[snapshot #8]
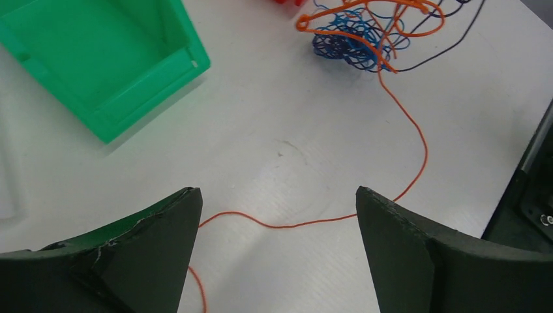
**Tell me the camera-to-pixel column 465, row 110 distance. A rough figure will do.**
37 centimeters

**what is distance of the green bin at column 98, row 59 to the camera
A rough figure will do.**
28 centimeters

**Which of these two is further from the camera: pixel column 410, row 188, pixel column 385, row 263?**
Pixel column 410, row 188

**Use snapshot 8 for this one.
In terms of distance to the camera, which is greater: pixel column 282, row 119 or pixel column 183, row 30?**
Pixel column 282, row 119

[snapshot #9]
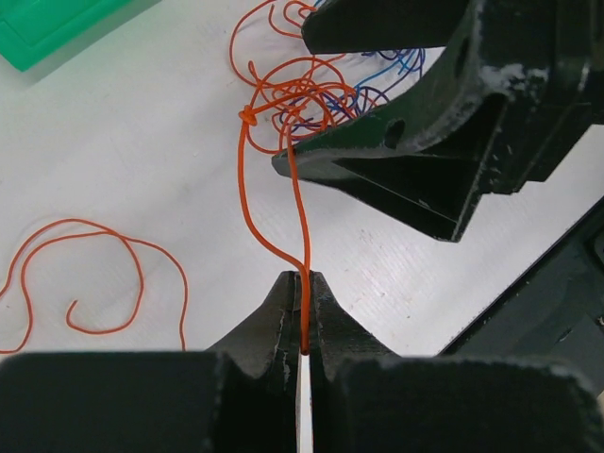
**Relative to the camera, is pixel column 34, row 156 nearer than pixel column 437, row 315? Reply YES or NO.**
YES

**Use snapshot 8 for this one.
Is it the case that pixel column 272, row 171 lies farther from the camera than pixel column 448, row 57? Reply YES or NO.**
NO

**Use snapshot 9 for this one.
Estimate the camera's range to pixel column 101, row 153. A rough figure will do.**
29 centimeters

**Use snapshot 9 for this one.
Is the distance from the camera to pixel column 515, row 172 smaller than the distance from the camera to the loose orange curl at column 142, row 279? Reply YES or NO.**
YES

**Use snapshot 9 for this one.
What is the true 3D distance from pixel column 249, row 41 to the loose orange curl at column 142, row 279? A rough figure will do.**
19 centimeters

